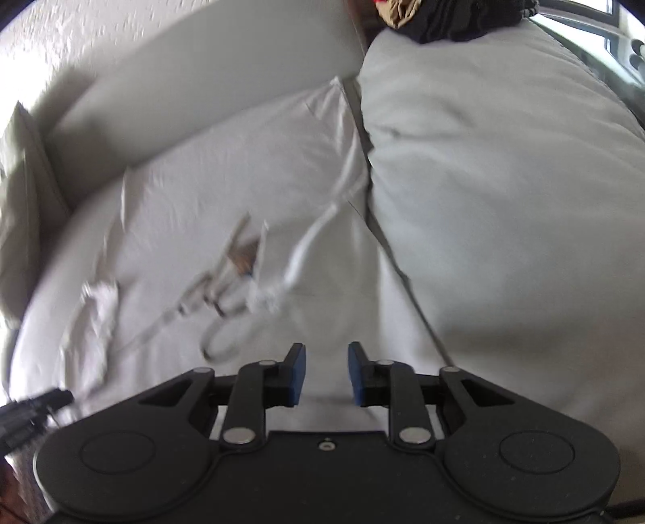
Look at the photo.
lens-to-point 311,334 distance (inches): 8
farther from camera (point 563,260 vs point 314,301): point 314,301
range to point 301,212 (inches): 11
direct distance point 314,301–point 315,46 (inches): 17
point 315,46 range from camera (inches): 15
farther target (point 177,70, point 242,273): point 177,70
